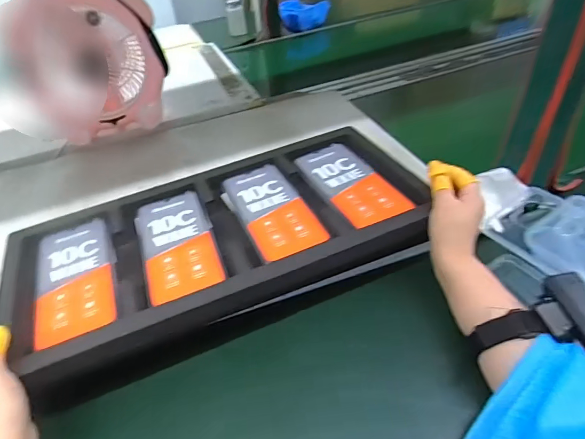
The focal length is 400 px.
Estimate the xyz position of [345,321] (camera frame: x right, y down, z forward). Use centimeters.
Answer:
(5.9, 11.5, 45.2)

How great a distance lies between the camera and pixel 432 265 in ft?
1.439

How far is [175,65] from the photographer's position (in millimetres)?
1063

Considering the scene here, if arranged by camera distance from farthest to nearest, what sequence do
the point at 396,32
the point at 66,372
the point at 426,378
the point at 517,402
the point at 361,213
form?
the point at 396,32 > the point at 361,213 > the point at 426,378 > the point at 66,372 > the point at 517,402

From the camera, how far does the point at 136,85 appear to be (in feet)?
2.455

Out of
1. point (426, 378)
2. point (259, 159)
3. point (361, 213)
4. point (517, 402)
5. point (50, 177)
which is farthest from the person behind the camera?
point (50, 177)

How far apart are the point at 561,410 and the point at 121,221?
1.513 ft

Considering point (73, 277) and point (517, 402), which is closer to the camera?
point (517, 402)

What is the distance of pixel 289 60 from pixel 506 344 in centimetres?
107.8

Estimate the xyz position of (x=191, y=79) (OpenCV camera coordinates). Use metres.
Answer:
(-0.260, -0.358, 1.009)

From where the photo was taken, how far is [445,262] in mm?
416

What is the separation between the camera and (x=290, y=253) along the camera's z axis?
0.422 metres

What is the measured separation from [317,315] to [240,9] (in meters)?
1.103

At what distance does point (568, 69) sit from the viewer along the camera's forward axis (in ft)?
1.311

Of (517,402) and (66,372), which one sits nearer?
(517,402)

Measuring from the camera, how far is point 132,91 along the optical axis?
75.2 centimetres

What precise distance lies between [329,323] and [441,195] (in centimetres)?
18.4

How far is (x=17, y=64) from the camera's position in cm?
74.4

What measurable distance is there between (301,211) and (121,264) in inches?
8.39

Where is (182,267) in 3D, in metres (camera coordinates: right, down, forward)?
(-0.118, 0.051, 0.421)

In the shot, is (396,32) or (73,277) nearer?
(73,277)

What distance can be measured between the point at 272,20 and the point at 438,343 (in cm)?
106.1

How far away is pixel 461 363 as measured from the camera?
1.284ft
